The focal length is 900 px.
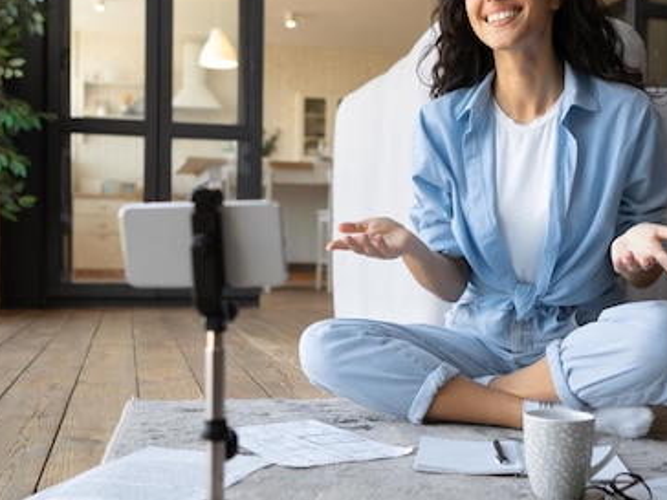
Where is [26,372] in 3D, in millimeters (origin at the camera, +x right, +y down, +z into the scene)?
(-751, 301, 2219)

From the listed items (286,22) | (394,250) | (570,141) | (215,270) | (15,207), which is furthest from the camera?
(286,22)

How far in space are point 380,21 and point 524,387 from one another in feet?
24.8

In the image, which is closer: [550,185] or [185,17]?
[550,185]

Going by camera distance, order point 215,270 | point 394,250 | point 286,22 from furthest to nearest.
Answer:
point 286,22 → point 394,250 → point 215,270

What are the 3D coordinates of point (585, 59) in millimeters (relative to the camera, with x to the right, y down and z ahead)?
(471, -355, 1687)

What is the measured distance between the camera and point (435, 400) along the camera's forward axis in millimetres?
1558

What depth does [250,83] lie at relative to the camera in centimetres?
456

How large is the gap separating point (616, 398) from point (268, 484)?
627 millimetres

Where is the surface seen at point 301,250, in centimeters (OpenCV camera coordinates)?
(-31, 0, 863)

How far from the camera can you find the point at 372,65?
10109 millimetres

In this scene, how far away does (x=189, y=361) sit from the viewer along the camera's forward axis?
2468 mm

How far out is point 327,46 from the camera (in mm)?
9884

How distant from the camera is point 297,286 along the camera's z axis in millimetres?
6972

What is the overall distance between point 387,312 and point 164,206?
68.6 inches

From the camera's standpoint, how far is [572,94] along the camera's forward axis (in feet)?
5.28

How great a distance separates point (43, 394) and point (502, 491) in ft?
3.67

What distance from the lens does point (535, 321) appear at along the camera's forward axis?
1646mm

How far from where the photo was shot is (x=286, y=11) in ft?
28.0

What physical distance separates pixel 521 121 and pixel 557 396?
0.52 meters

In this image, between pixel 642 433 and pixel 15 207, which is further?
pixel 15 207

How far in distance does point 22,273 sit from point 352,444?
3.22 m
